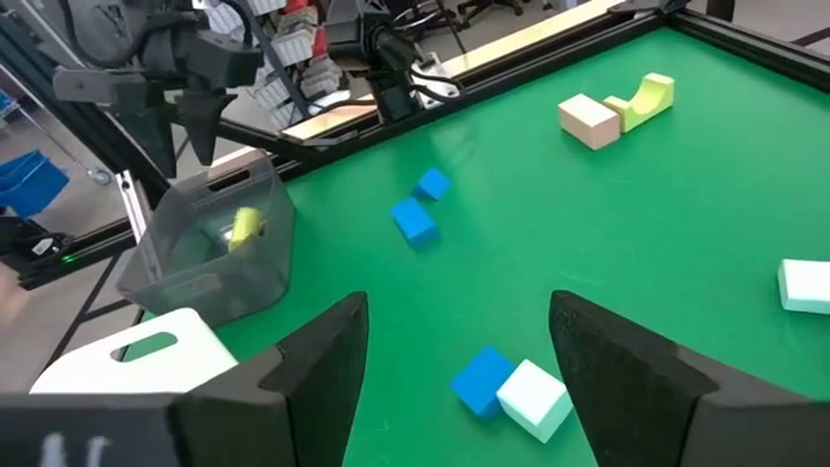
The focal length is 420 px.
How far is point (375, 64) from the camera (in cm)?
51.0
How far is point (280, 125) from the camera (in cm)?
261.1
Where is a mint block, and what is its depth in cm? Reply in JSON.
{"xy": [534, 398], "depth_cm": 23.9}
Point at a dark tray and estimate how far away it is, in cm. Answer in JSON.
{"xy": [214, 265], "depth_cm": 36.4}
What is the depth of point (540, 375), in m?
0.247
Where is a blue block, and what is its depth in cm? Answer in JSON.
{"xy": [486, 380], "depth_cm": 26.6}
